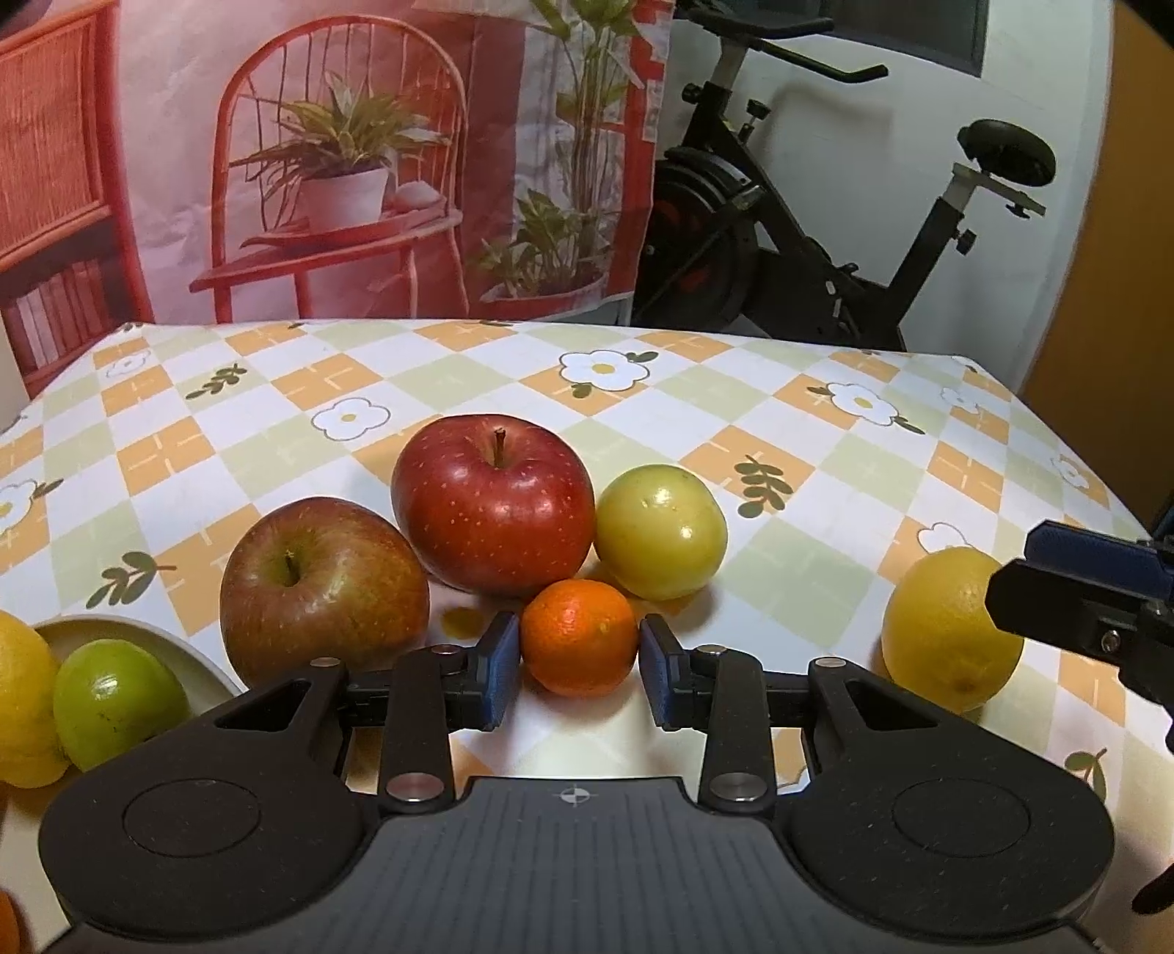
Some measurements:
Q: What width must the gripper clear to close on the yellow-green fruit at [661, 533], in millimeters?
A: about 46 millimeters
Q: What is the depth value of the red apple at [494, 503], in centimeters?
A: about 15.9 centimeters
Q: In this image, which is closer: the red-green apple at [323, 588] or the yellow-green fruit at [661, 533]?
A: the red-green apple
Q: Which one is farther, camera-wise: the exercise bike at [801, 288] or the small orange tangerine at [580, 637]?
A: the exercise bike
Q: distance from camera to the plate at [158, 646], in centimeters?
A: about 12.9 centimeters
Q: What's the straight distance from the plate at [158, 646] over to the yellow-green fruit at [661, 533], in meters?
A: about 0.166 meters
